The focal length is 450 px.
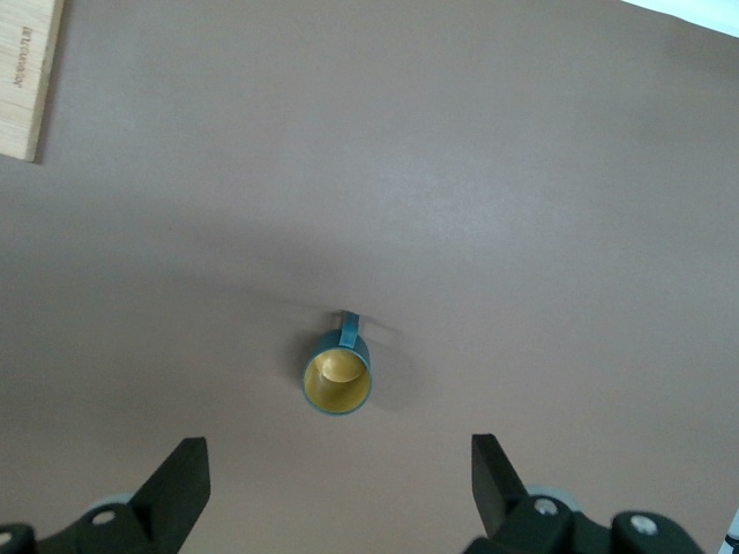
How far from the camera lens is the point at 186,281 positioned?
591 millimetres

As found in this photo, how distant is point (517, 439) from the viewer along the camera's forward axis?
0.626 meters

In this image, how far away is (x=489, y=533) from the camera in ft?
0.439

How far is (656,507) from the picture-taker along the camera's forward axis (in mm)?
643

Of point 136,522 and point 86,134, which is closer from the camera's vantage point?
point 136,522

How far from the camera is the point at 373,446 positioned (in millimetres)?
627

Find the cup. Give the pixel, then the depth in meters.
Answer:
(337,381), 0.609 meters

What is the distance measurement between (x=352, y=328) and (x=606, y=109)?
0.427m

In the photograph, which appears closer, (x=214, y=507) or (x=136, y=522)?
(x=136, y=522)

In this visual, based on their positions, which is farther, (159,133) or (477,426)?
(477,426)

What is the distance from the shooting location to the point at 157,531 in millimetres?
115

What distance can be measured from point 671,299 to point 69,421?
84.5cm

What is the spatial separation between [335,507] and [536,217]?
0.492 meters

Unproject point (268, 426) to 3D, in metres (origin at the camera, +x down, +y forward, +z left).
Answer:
(0.206, 0.621, 0.145)

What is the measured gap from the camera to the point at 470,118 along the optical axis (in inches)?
22.24

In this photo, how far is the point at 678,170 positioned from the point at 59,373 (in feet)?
2.860

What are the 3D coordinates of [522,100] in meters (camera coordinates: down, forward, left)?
(-0.225, 0.562, -0.190)

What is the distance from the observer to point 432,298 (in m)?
0.597
